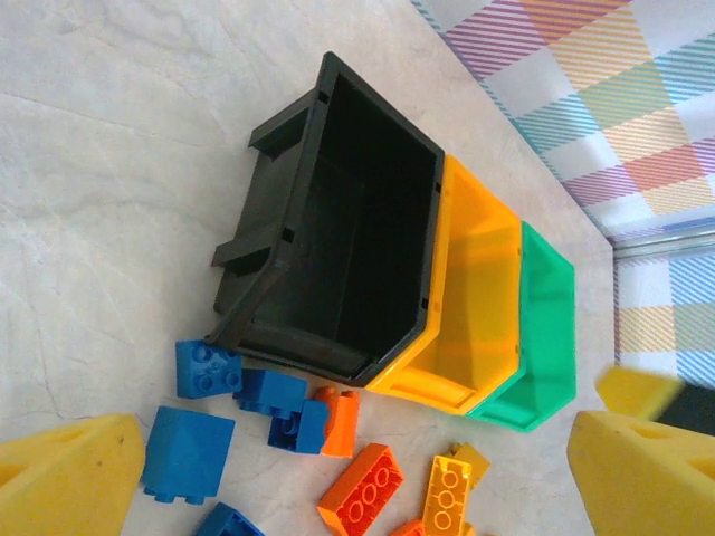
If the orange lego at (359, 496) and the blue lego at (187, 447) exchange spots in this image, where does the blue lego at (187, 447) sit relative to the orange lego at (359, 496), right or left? Right
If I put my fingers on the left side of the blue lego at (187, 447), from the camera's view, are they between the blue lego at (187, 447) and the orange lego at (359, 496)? No
